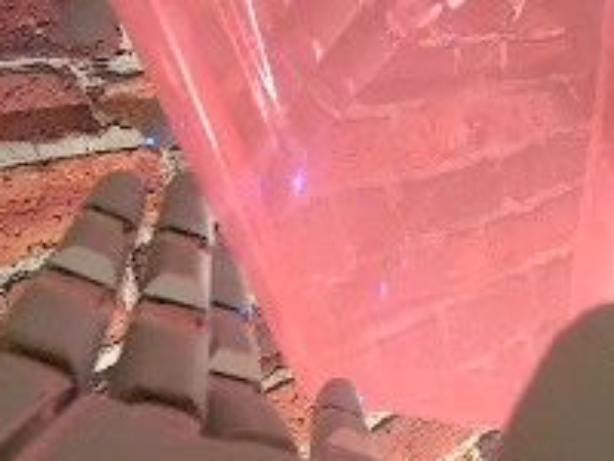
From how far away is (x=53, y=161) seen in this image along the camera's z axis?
50.7 centimetres

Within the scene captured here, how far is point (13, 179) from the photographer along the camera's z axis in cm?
49.0

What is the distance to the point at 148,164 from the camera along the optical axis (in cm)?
54.4

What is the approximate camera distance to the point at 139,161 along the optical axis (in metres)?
0.54

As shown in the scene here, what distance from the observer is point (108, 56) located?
1.844ft

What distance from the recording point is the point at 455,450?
0.67 metres

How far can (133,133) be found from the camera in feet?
1.80
